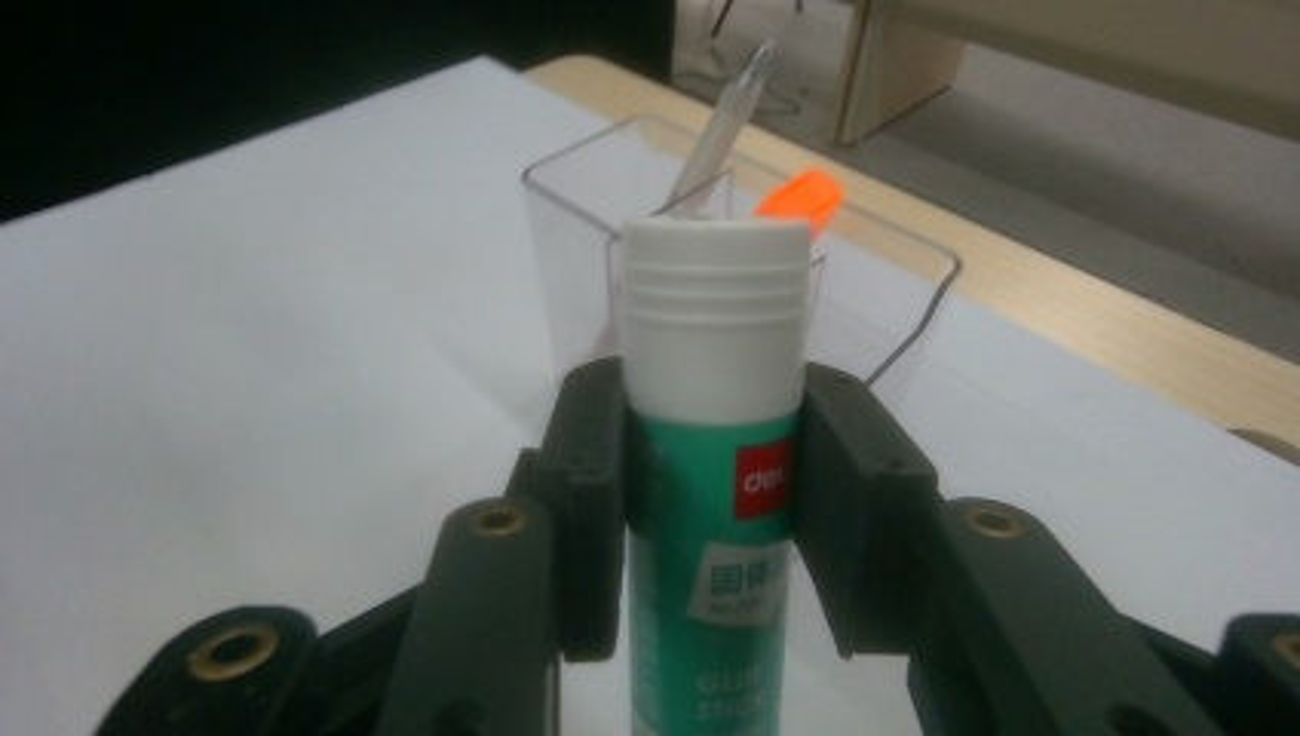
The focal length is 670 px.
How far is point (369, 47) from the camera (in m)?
0.958
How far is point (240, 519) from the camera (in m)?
0.243
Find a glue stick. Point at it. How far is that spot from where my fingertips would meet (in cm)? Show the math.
Where the fingertips would meet: pixel (701, 406), depth: about 11.2 cm
Glue stick: pixel (715, 271), depth: about 6.9 cm
Ahead = object depth - fingertip depth = 6.9 - 11.2 = -4.3 cm
Right of the fingertips: about -0.2 cm
Down from the fingertips: about -1.6 cm
Straight-line distance = sqrt(ahead^2 + right^2 + down^2) = sqrt((-4.3)^2 + (-0.2)^2 + (-1.6)^2) = 4.6 cm
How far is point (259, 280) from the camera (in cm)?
33.5
